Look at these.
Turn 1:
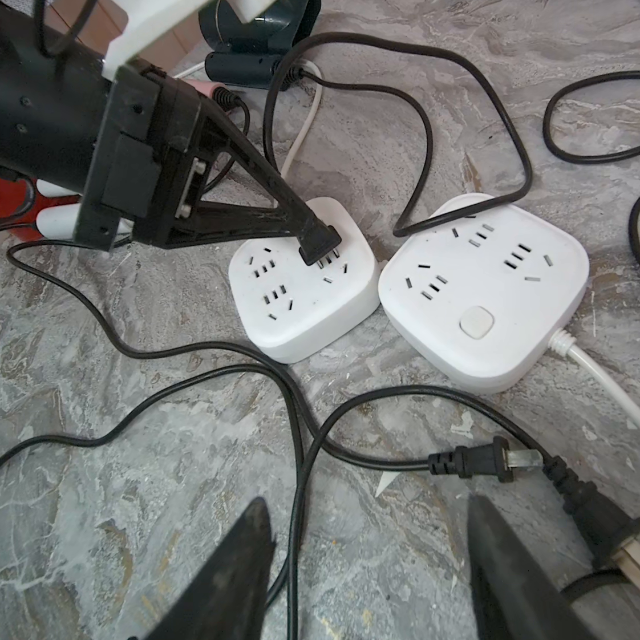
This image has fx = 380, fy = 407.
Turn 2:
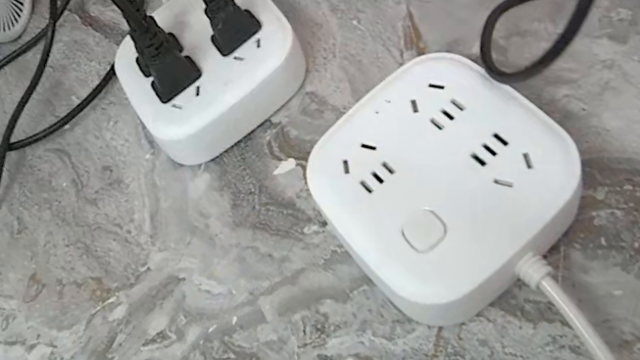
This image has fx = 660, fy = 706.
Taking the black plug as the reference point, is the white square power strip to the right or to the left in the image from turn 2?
right

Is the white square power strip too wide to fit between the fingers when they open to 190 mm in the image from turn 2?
No

